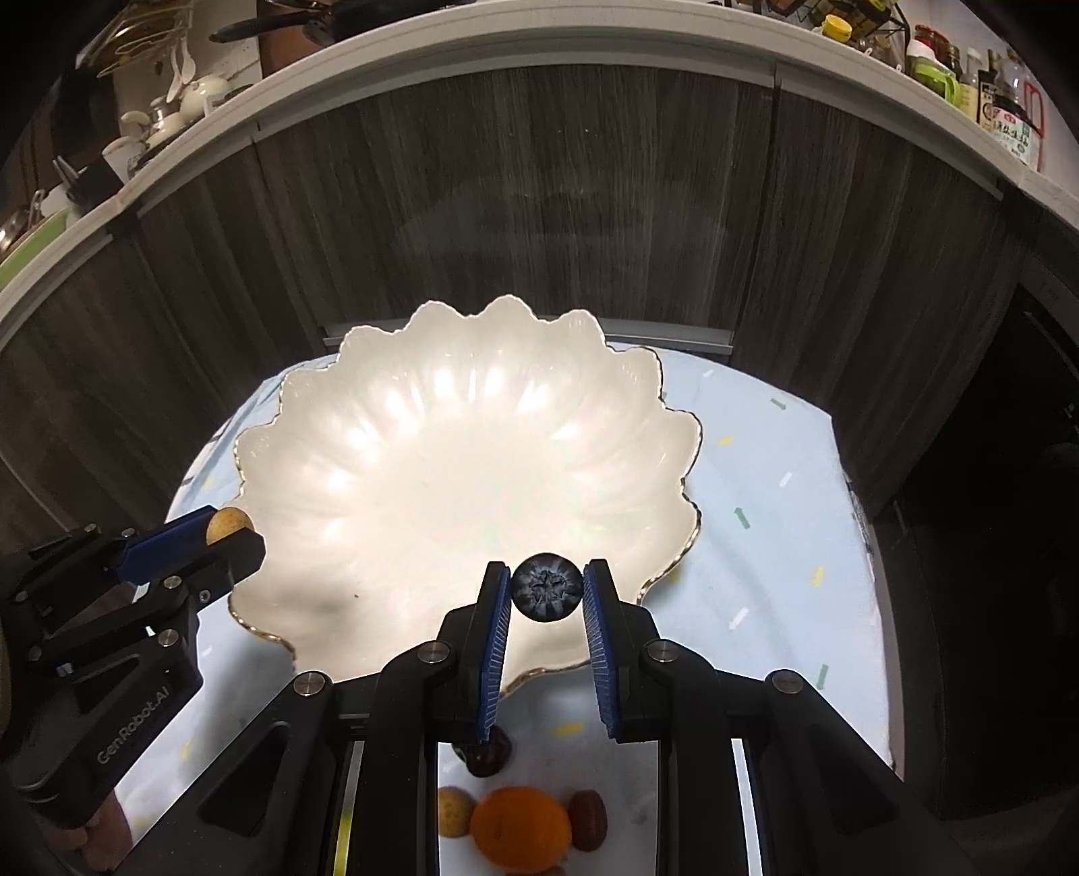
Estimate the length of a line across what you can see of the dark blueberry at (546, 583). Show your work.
Actual span ≈ 2.0 cm
Edge pixels: (546, 553), (546, 621)
Span in pixels = 621 - 553 = 68 px
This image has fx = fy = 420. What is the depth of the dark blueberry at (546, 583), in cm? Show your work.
Distance from the camera = focal length × actual span / span in pixels = 420 × 2.0 / 68 = 12.4 cm
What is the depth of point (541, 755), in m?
0.170
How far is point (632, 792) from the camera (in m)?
0.152
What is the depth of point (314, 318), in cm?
52.6
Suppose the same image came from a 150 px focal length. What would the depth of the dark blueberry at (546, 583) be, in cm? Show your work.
Distance from the camera = focal length × actual span / span in pixels = 150 × 2.0 / 68 = 4.4 cm
